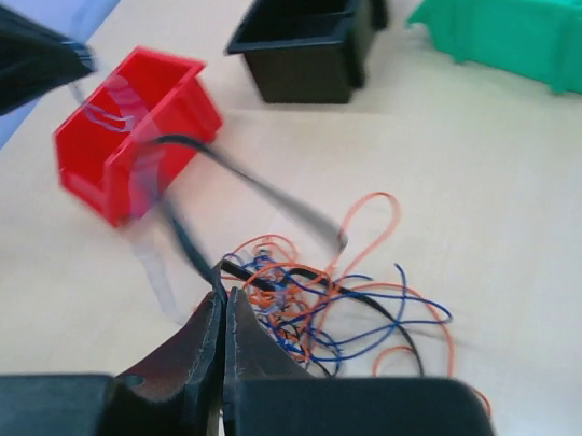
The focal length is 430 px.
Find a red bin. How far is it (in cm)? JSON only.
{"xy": [157, 73], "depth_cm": 47.5}
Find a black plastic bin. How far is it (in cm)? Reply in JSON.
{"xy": [296, 43], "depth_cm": 37.0}
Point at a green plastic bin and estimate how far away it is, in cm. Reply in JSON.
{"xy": [524, 30], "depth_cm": 32.0}
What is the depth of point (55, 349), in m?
0.408
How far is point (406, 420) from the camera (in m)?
0.032
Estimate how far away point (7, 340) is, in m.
0.440
